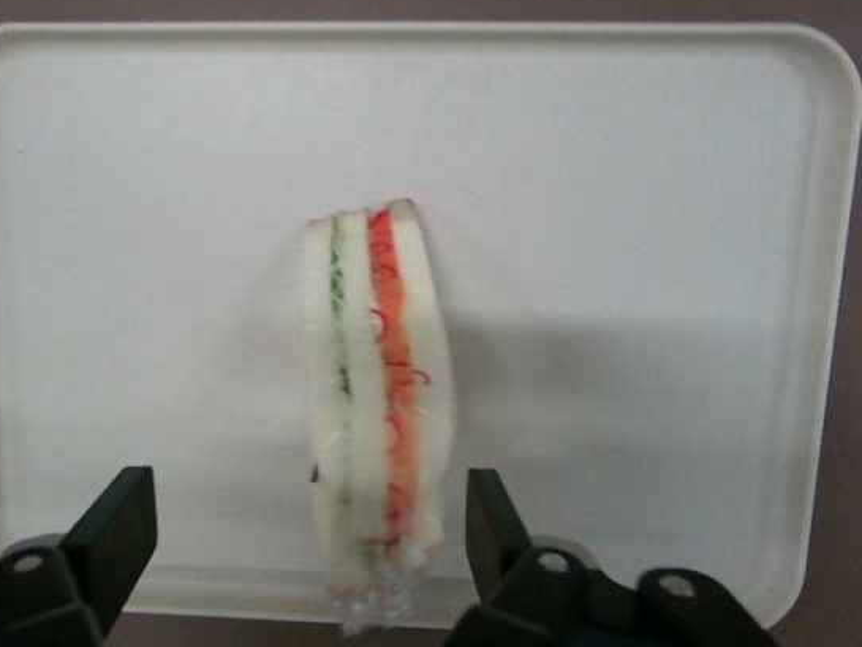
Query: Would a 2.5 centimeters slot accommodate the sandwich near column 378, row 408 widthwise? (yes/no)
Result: No
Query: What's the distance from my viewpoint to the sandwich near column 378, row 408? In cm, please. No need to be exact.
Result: It's 20 centimeters away.
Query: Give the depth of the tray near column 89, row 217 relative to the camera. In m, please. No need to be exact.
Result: Roughly 0.27 meters from the viewpoint.
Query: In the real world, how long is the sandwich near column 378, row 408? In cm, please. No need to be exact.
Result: I'd say 18 centimeters.
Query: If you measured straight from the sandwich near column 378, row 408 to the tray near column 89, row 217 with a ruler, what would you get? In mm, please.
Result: 160 millimeters or so.
